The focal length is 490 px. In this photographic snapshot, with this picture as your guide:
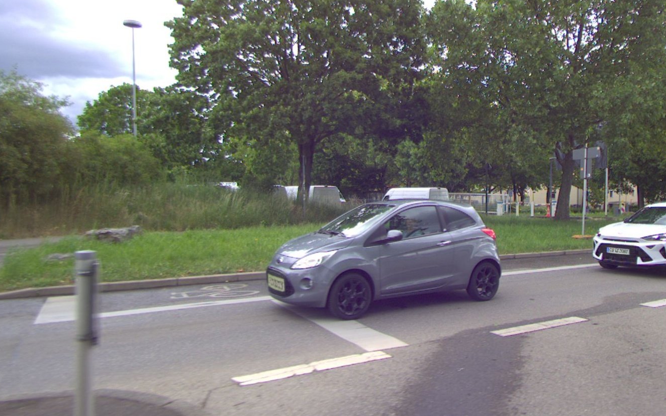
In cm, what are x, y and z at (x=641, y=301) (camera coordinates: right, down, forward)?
(444, 130, 669)

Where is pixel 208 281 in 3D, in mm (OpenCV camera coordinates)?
(-2084, 1200, 8781)

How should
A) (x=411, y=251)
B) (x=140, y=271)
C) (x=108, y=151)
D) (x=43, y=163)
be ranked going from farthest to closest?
(x=108, y=151)
(x=43, y=163)
(x=140, y=271)
(x=411, y=251)

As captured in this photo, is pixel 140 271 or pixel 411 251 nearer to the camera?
pixel 411 251

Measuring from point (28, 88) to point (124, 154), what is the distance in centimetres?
332

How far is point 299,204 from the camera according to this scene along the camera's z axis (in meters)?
22.1

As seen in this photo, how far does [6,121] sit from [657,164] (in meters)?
42.3

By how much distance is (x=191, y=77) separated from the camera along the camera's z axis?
22.2 meters

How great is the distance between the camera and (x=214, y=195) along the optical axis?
19.8 meters

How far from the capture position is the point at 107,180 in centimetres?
1767

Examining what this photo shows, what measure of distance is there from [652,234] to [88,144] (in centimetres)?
1759

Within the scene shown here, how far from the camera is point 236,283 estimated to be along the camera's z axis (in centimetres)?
882

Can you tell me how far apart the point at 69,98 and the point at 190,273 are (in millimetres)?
9779

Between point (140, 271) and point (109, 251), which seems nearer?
point (140, 271)

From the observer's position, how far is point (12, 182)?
52.0 ft

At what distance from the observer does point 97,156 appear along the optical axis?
713 inches

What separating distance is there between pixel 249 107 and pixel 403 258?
58.4ft

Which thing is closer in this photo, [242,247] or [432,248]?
[432,248]

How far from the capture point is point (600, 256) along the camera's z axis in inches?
396

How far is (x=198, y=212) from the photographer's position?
18.0m

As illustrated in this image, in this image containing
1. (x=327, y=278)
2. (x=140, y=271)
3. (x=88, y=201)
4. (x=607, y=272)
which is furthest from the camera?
(x=88, y=201)

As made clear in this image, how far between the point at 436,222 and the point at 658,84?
15.3 m

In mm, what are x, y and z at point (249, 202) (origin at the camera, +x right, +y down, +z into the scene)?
(-3151, -202, 19537)
